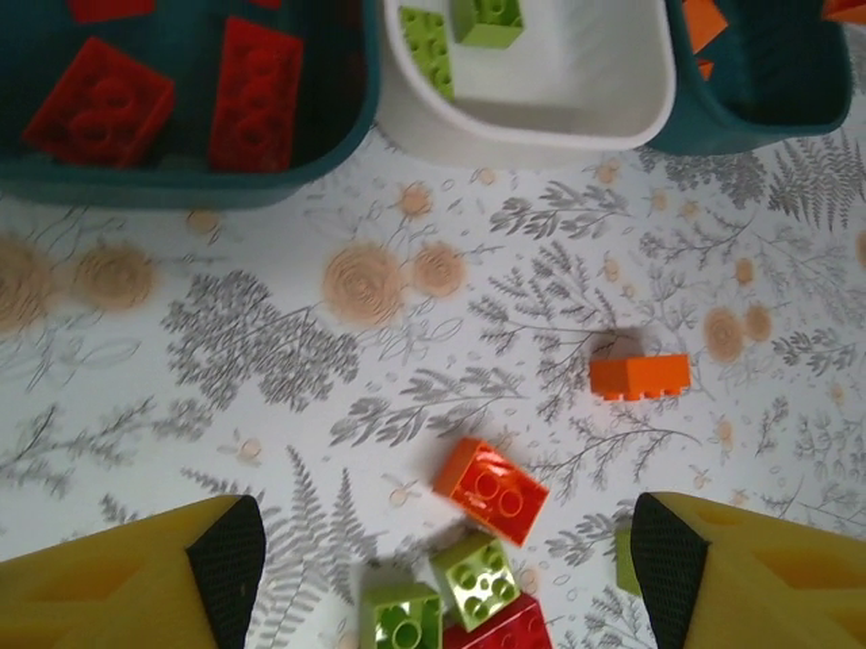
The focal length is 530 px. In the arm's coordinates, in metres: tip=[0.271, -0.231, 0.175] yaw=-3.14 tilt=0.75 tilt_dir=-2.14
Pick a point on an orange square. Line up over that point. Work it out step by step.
Orange square: at (491, 491)
Where the gripper would land: (286, 456)
Error right in the image ≈ 0.093 m
Error up in the image ≈ -0.019 m
Image right, in the arm's axes = (cos(yaw), sin(yaw)) = (cos(-3.14), sin(-3.14)) = (-1.000, -0.002)
Image up, in the arm's axes = (-sin(yaw), cos(yaw)) = (0.002, -1.000)
Move = error right * image right + error up * image up = 0.093 * (-1.000, -0.002) + (-0.019) * (0.002, -1.000) = (-0.093, 0.019) m
Goal = tip + move = (0.271, -0.231) + (-0.093, 0.019) = (0.178, -0.212) m
Distance to move = sqrt((-0.093)^2 + 0.019^2) = 0.095 m
Lined up already (within 0.02 m)? 0.095 >= 0.02, so no
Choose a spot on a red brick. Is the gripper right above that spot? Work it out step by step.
Red brick: at (495, 629)
Where the gripper would land: (286, 456)
Error right in the image ≈ 0.096 m
Error up in the image ≈ -0.084 m
Image right, in the arm's axes = (cos(yaw), sin(yaw)) = (cos(-3.14), sin(-3.14)) = (-1.000, -0.002)
Image up, in the arm's axes = (-sin(yaw), cos(yaw)) = (0.002, -1.000)
Move = error right * image right + error up * image up = 0.096 * (-1.000, -0.002) + (-0.084) * (0.002, -1.000) = (-0.096, 0.084) m
Goal = tip + move = (0.271, -0.231) + (-0.096, 0.084) = (0.175, -0.147) m
Distance to move = sqrt((-0.096)^2 + 0.084^2) = 0.128 m
Lined up (within 0.02 m)? 0.128 >= 0.02, so no
